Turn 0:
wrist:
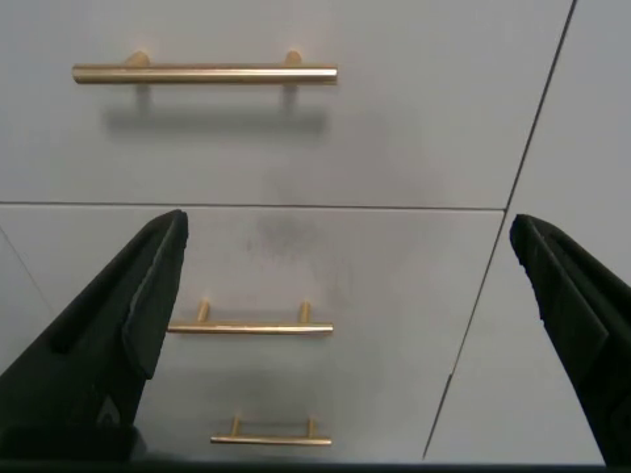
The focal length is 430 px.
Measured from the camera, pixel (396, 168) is 13.1 in away.
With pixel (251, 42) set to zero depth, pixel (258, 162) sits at 2.3 in.
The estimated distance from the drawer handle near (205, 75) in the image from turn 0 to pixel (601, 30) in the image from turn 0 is 9.8 in.
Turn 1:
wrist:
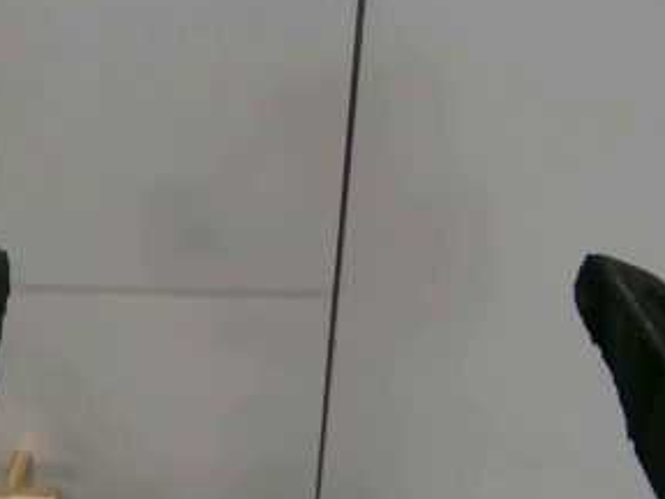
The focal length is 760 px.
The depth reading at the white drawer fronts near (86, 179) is 11.7 in.
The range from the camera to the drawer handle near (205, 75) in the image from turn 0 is 9.8 in.
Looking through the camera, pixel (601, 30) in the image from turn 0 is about 10.5 in away.
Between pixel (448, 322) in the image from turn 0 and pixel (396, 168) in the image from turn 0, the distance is 8.5 in.
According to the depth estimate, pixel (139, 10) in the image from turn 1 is 10.1 in from the camera.
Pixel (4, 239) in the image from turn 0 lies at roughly 14.7 in from the camera.
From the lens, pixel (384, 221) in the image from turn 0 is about 14.4 in away.
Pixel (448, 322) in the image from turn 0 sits 18.4 in from the camera.
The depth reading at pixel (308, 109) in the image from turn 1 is 11.4 in.
